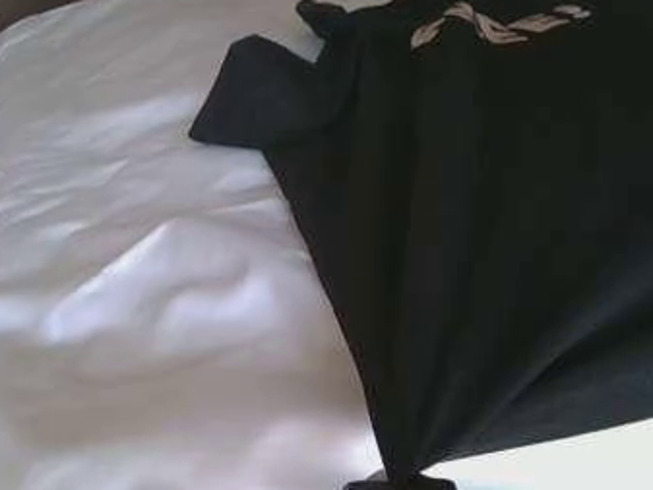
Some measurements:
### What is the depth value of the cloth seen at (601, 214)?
The camera is 0.345 m from the cloth seen at (601, 214).

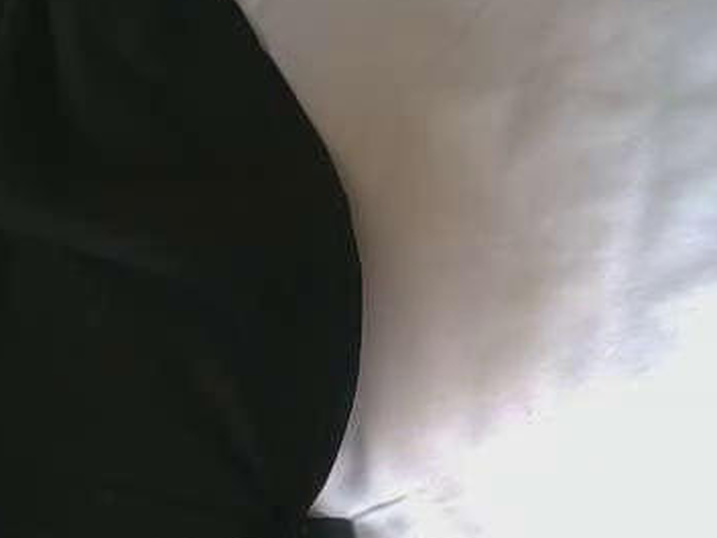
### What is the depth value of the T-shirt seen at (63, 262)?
The camera is 0.267 m from the T-shirt seen at (63, 262).

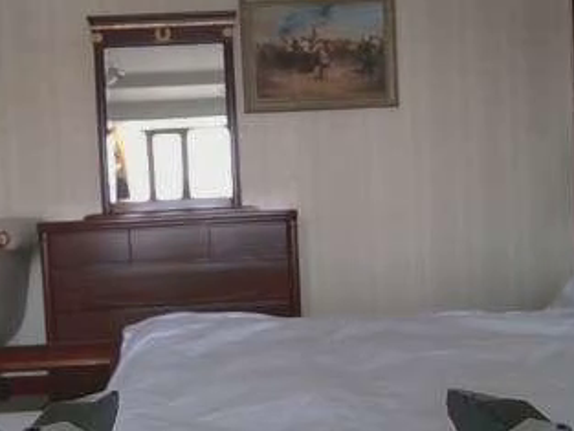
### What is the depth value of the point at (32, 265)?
The camera is 3.378 m from the point at (32, 265).

